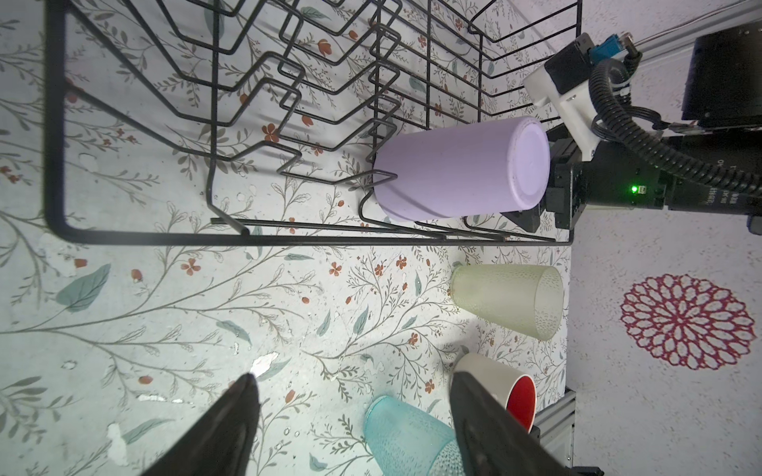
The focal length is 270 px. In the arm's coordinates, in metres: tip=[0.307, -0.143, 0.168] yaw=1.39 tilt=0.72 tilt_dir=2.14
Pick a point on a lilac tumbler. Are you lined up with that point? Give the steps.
Lilac tumbler: pixel (457, 169)
Where the gripper would land if lowered straight down: (252, 298)
Gap right in the image ~ 0.123 m
Gap up in the image ~ 0.099 m
Image right, in the arm's axes = (cos(yaw), sin(yaw)) = (cos(1.39), sin(1.39)) = (0.180, 0.984)
Image up, in the arm's axes = (-sin(yaw), cos(yaw)) = (-0.984, 0.180)
Move = gap right * image right + gap up * image up = 0.123 * (0.180, 0.984) + 0.099 * (-0.984, 0.180) = (-0.075, 0.139) m
Target = tip + move = (0.307, -0.143) + (-0.075, 0.139) = (0.232, -0.004) m
Distance to move = sqrt((-0.075)**2 + 0.139**2) = 0.158 m
Lined up (within 0.02 m)? 0.158 >= 0.02, so no
